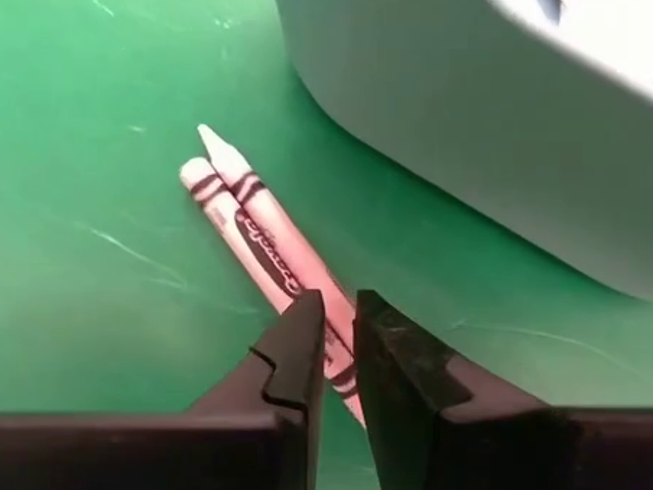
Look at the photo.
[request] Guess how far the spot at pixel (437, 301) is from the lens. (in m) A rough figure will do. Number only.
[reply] 0.13
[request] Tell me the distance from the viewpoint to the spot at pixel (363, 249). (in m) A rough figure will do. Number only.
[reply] 0.13
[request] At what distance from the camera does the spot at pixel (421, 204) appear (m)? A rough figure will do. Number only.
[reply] 0.14
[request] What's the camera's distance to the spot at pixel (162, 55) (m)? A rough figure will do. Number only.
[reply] 0.14
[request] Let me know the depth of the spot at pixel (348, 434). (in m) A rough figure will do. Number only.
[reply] 0.12
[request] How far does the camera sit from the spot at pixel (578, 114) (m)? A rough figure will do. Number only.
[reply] 0.07
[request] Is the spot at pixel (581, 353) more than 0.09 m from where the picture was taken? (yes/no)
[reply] Yes.
